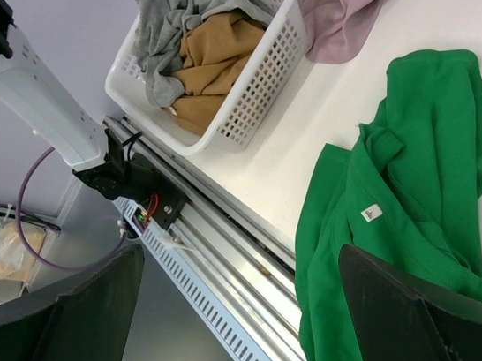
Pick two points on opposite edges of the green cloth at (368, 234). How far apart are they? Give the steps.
Real size ≈ 18.0 cm
Endpoints: (296, 242), (478, 222)
Size in pixels = √((478 - 296)² + (242 - 222)²) = 183 px
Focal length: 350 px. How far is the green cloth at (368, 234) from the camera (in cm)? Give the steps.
Depth = focal length · real size / size in pixels = 350 · 18.0 / 183 = 34.4 cm
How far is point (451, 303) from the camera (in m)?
0.081
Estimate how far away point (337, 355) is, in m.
0.322
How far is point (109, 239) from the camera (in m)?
0.685
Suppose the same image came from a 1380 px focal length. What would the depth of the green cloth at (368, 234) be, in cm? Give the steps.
Depth = focal length · real size / size in pixels = 1380 · 18.0 / 183 = 135.7 cm
